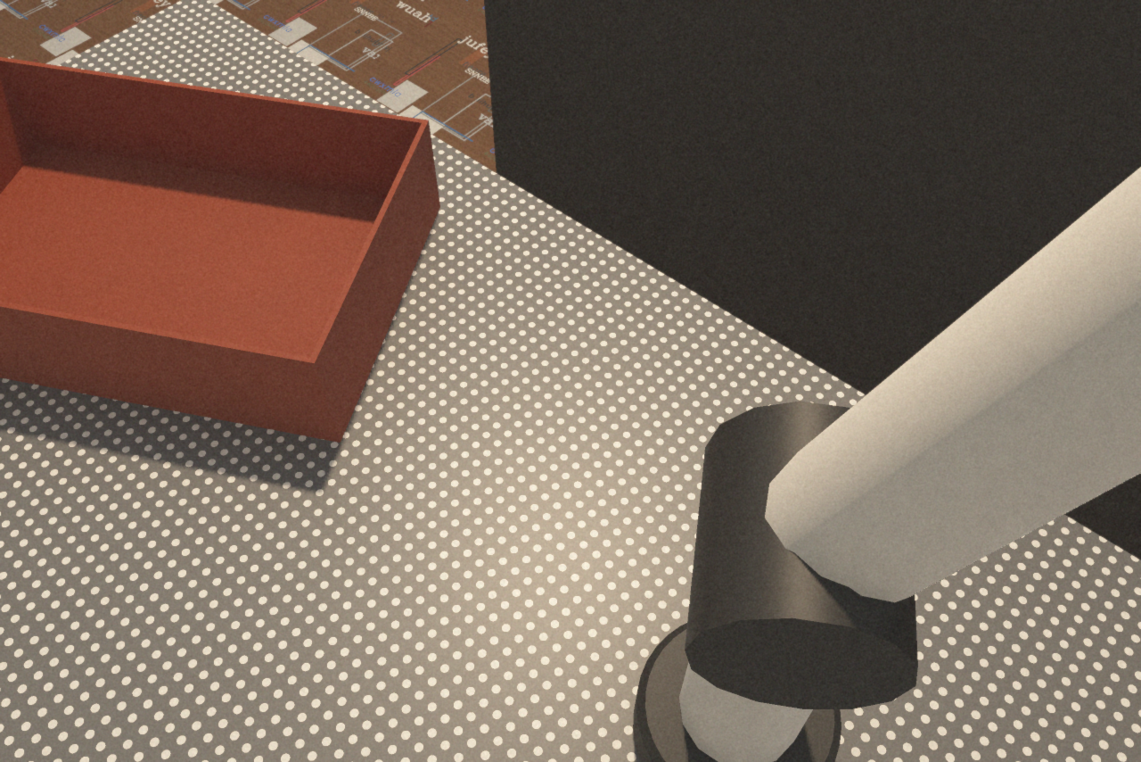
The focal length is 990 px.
Depth to point (256, 370), please. I need it in cm. Reply in plain English.
I'd say 54.2cm.
Find the depth of point (808, 640). I need it in cm. Reply in plain English.
Around 29.7cm.
Is point (592, 545) more in the foreground than point (751, 761)?
nope
Distance of point (1094, 294) from the lens, in cm? Reply in plain English.
Roughly 20.8cm from the viewpoint.
How far from the camera would you say point (766, 743) is, in cm? Reply in plain English.
About 41.3cm.
So how far is point (808, 640) from point (751, 761), in cm? Reply in plain English.
I'd say 16.2cm.
Let me check the distance from point (1094, 294) to point (256, 370). I need it in cm. Reply in plain English.
About 43.6cm apart.
